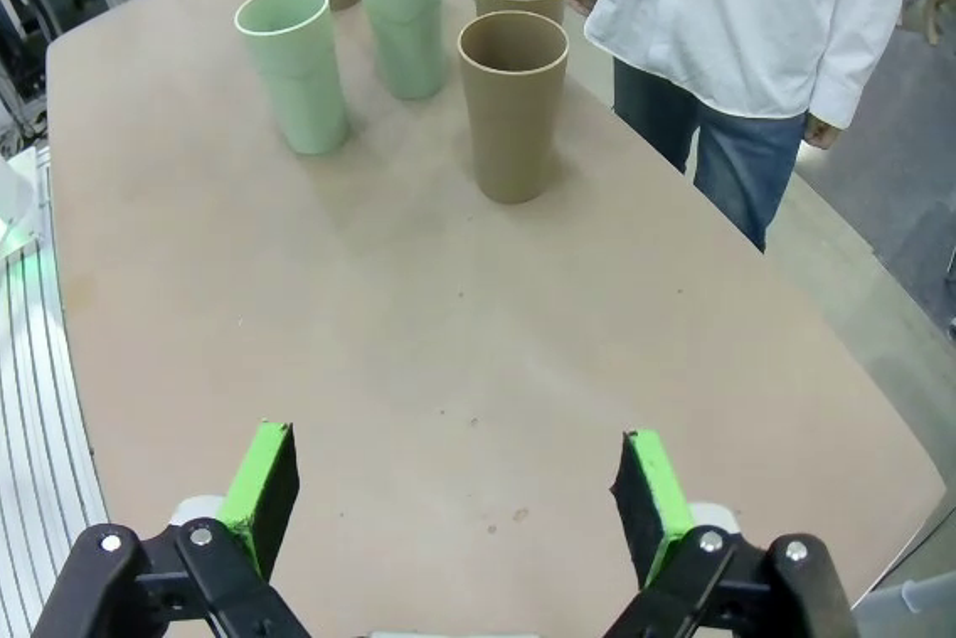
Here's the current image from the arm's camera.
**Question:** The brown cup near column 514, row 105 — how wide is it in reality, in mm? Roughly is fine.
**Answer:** 73 mm.

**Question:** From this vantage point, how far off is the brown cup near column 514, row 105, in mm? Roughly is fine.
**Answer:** 448 mm.

